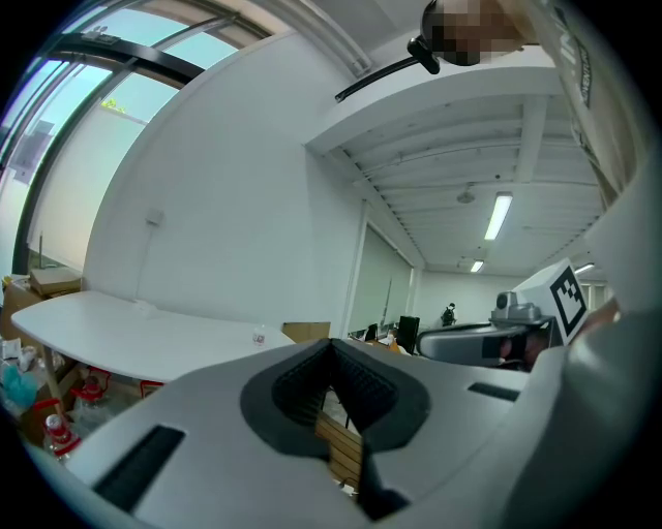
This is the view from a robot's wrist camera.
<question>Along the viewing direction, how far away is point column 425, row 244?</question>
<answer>Close to 3.45 m.</answer>
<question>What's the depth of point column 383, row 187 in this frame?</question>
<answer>Somewhere near 2.06 m.</answer>
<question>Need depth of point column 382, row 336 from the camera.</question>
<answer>It's 3.24 m away.</answer>
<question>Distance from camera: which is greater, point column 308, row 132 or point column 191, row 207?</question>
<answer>Point column 308, row 132 is more distant.</answer>
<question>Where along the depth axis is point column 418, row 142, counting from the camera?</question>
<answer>Roughly 1.23 m from the viewpoint.</answer>
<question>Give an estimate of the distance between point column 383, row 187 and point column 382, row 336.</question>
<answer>I'd say 3.02 m.</answer>
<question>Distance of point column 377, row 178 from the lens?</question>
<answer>Close to 1.91 m.</answer>
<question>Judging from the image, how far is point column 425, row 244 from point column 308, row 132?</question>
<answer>Close to 3.42 m.</answer>
